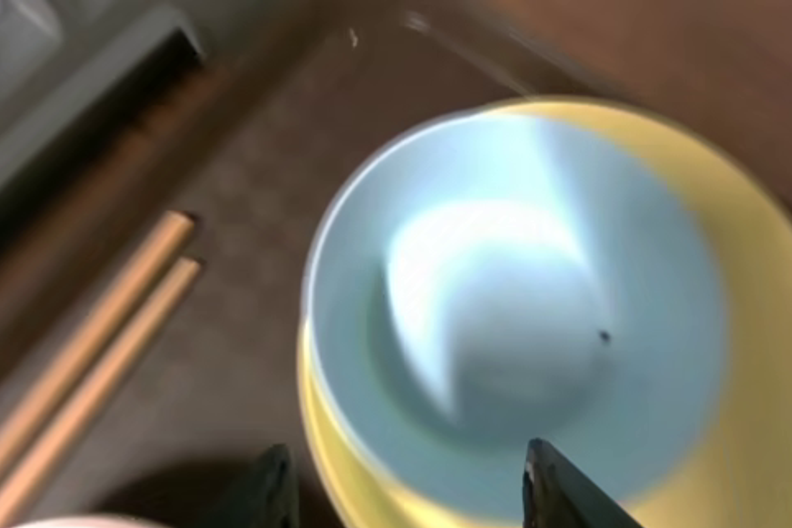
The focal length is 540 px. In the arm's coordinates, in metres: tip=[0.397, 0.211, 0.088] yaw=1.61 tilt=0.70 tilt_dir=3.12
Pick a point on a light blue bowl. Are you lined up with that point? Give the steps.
Light blue bowl: pixel (515, 303)
Spot straight below the gripper: (389, 472)
Gap right in the image: about 0.047 m
Gap up in the image: about 0.056 m
Image right, in the arm's axes = (cos(yaw), sin(yaw)) = (cos(1.61), sin(1.61)) = (-0.039, 0.999)
Image up, in the arm's axes = (-sin(yaw), cos(yaw)) = (-0.999, -0.039)
Move = gap right * image right + gap up * image up = 0.047 * (-0.039, 0.999) + 0.056 * (-0.999, -0.039) = (-0.058, 0.045) m
Target = tip + move = (0.397, 0.211) + (-0.058, 0.045) = (0.339, 0.256) m
Length of the move = sqrt((-0.058)^2 + 0.045^2) = 0.073 m
Lined up (within 0.02 m)? 0.073 >= 0.02, so no
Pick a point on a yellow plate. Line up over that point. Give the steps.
Yellow plate: pixel (741, 510)
Spot straight below the gripper: (389, 472)
Gap right in the image: about 0.121 m
Gap up in the image: about -0.016 m
Image right, in the arm's axes = (cos(yaw), sin(yaw)) = (cos(1.61), sin(1.61)) = (-0.039, 0.999)
Image up, in the arm's axes = (-sin(yaw), cos(yaw)) = (-0.999, -0.039)
Move = gap right * image right + gap up * image up = 0.121 * (-0.039, 0.999) + (-0.016) * (-0.999, -0.039) = (0.011, 0.122) m
Target = tip + move = (0.397, 0.211) + (0.011, 0.122) = (0.408, 0.333) m
Length of the move = sqrt(0.011^2 + 0.122^2) = 0.122 m
Lined up before moving (within 0.02 m)? 0.122 >= 0.02, so no
